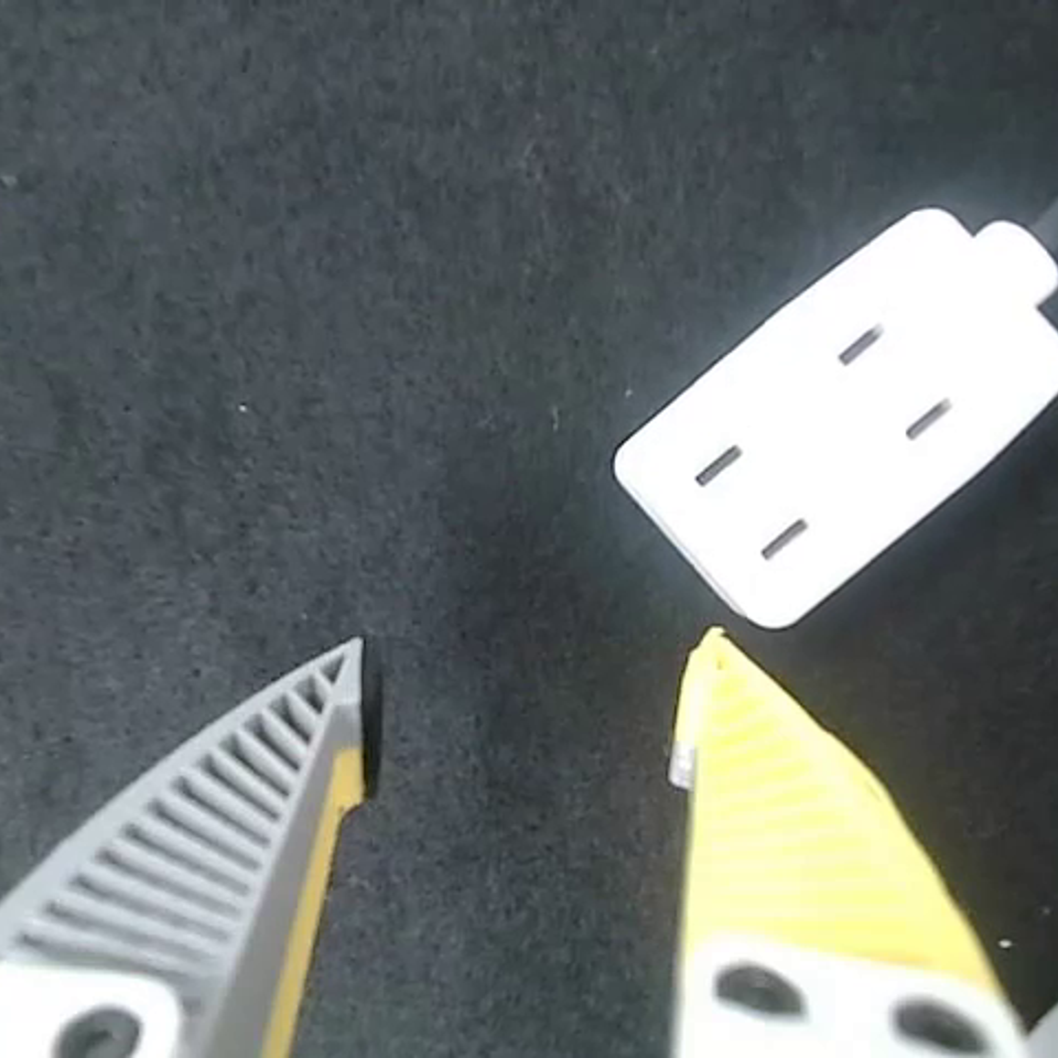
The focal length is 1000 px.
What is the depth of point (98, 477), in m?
0.150
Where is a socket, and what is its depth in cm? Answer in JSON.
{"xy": [845, 408], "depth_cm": 12.0}
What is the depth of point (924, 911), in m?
0.083
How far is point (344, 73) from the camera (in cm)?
14.2
